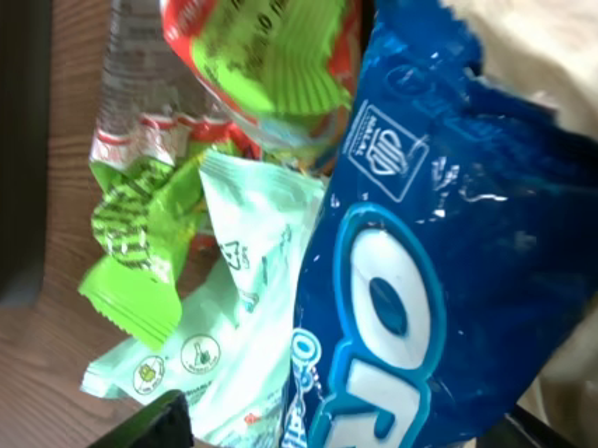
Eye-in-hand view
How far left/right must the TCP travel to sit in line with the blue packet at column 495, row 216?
right: 2.4 cm
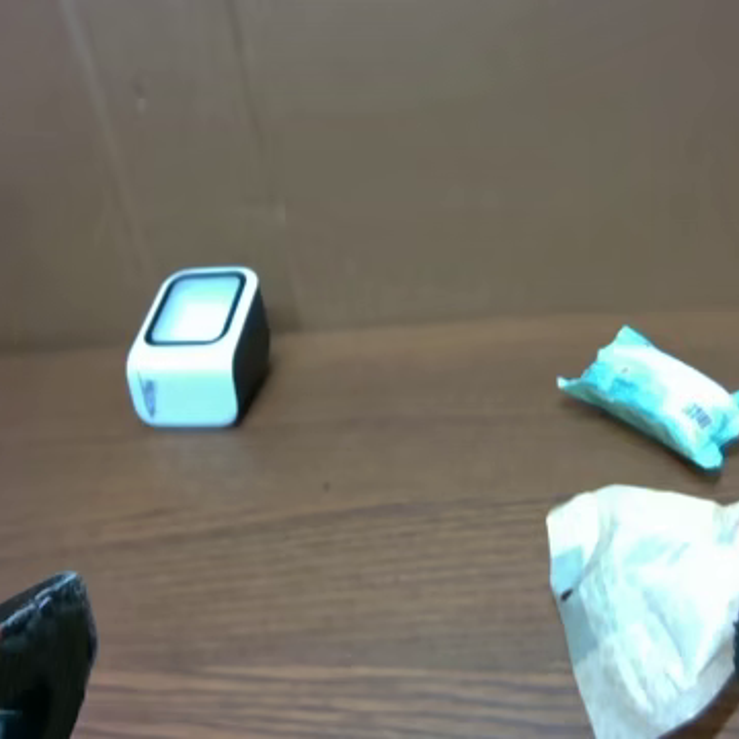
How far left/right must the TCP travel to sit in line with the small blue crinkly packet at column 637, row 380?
right: 14.7 cm
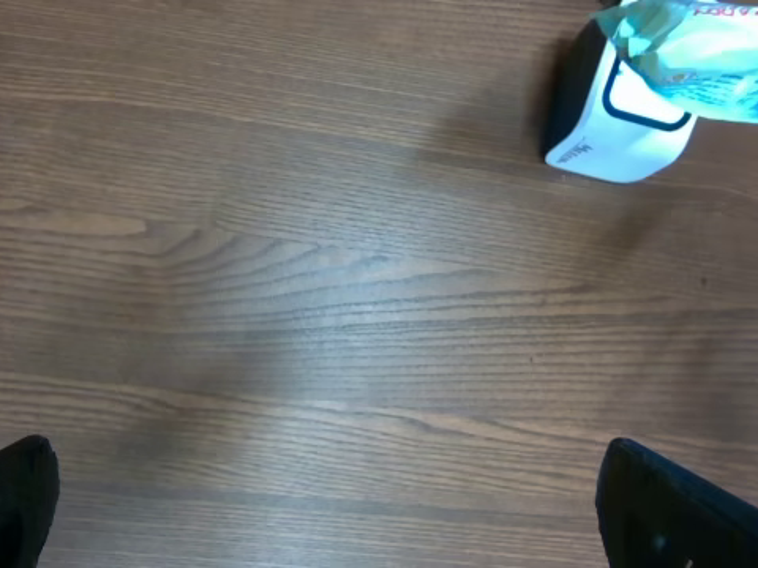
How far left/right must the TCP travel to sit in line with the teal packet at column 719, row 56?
right: 19.2 cm
